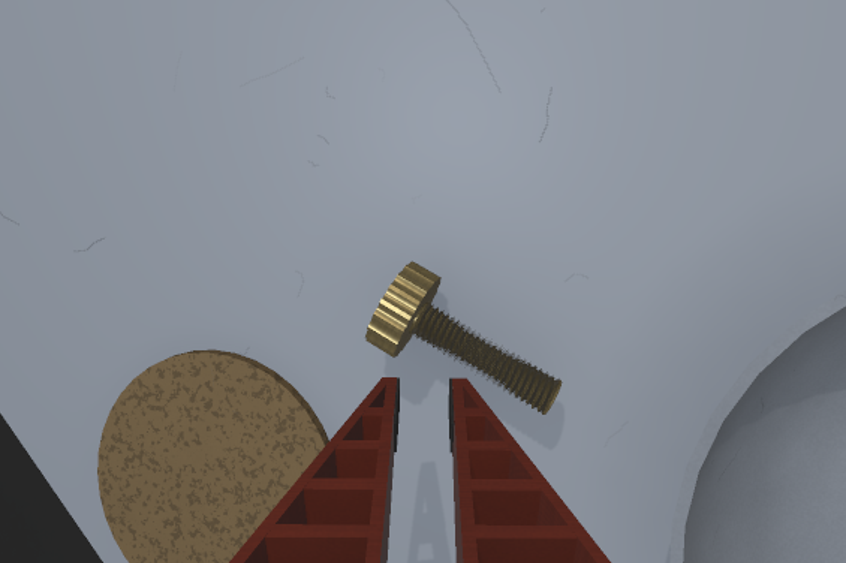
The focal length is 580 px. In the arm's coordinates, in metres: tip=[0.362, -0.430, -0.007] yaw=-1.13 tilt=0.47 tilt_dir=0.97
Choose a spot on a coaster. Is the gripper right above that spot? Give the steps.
Coaster: pixel (199, 464)
Spot straight below the gripper: (451, 354)
Gap right in the picture ≈ -0.093 m
Gap up in the picture ≈ -0.048 m
Picture right, in the arm's axes = (cos(yaw), sin(yaw)) = (cos(-1.13), sin(-1.13)) = (0.427, -0.904)
Picture up, in the arm's axes = (-sin(yaw), cos(yaw)) = (0.904, 0.427)
Move = gap right * picture right + gap up * picture up = -0.093 * (0.427, -0.904) + (-0.048) * (0.904, 0.427) = (-0.083, 0.064) m
Target = tip + move = (0.362, -0.430) + (-0.083, 0.064) = (0.279, -0.366) m
Length of the move = sqrt((-0.083)^2 + 0.064^2) = 0.105 m
Lined up (within 0.02 m)? 0.105 >= 0.02, so no
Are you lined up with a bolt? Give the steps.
Bolt: pixel (451, 339)
Spot straight below the gripper: (451, 354)
Gap right in the picture ≈ 0.004 m
Gap up in the picture ≈ 0.010 m
Picture right, in the arm's axes = (cos(yaw), sin(yaw)) = (cos(-1.13), sin(-1.13)) = (0.427, -0.904)
Picture up, in the arm's axes = (-sin(yaw), cos(yaw)) = (0.904, 0.427)
Move = gap right * picture right + gap up * picture up = 0.004 * (0.427, -0.904) + 0.010 * (0.904, 0.427) = (0.011, 0.001) m
Target = tip + move = (0.362, -0.430) + (0.011, 0.001) = (0.373, -0.429) m
Length of the move = sqrt(0.011^2 + 0.001^2) = 0.011 m
Lined up (within 0.02 m)? 0.011 < 0.02, so yes
